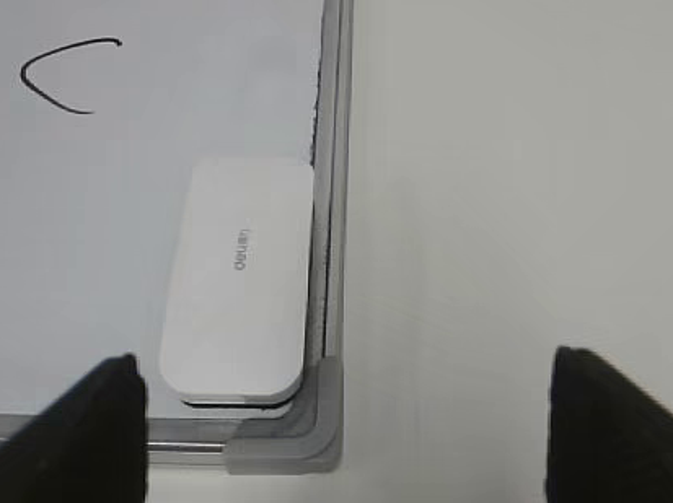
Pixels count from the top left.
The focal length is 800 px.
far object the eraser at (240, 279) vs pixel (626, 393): eraser at (240, 279)
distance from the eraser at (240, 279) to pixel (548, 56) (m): 0.251
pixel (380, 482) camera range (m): 0.330
